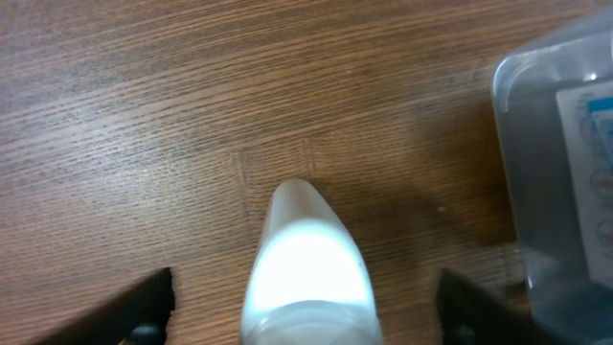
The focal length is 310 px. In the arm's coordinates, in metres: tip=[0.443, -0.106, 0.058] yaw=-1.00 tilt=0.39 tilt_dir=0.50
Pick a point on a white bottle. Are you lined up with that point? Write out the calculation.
White bottle: pixel (309, 297)
Spot straight below the gripper: (304, 283)
Offset right in the picture ≈ 0.001 m
Offset up in the picture ≈ 0.004 m
Picture right, in the arm's axes = (cos(yaw), sin(yaw)) = (cos(-1.00), sin(-1.00)) = (0.540, -0.841)
Picture up, in the arm's axes = (-sin(yaw), cos(yaw)) = (0.841, 0.540)
Move = offset right × picture right + offset up × picture up = 0.001 × (0.540, -0.841) + 0.004 × (0.841, 0.540) = (0.004, 0.001) m
New position = tip + move = (0.443, -0.106) + (0.004, 0.001) = (0.447, -0.105) m
Distance to move = √(0.004² + 0.001²) = 0.004 m
Lined up (within 0.02 m)? 0.004 < 0.02, so yes
